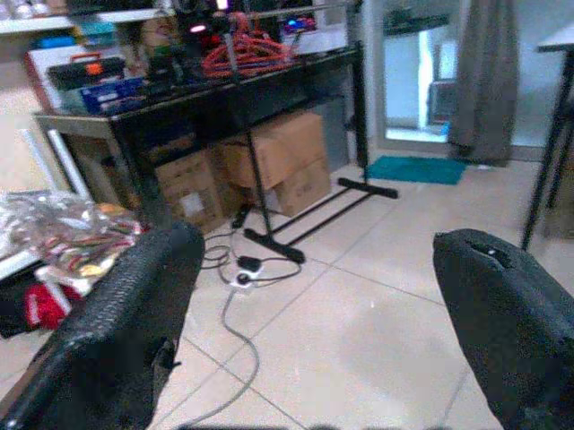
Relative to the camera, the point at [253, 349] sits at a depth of 1084 millimeters.
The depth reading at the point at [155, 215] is 1203 millimeters.
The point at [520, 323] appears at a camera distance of 68 millimeters.
